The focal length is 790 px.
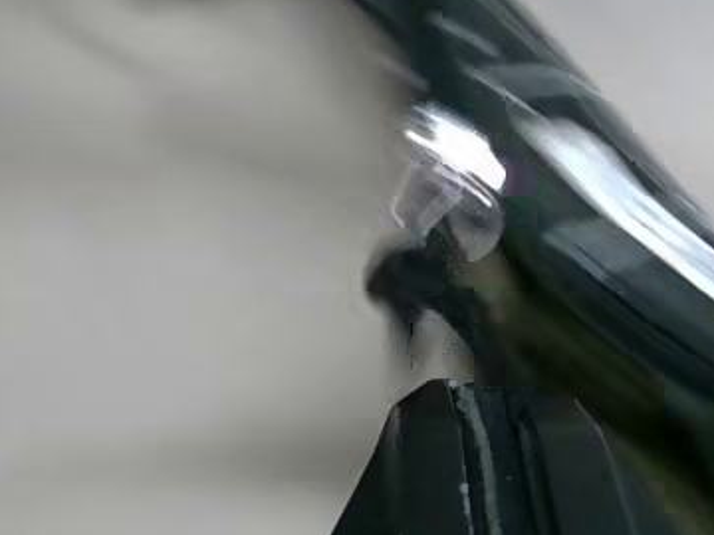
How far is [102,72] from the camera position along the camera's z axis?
0.717 ft

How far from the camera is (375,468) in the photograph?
74 mm

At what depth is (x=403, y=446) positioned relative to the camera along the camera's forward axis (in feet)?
0.240

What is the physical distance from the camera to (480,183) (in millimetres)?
112

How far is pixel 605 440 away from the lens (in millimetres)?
71

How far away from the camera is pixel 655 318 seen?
109mm

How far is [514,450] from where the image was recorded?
0.072 metres

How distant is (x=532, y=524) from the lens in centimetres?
6.5
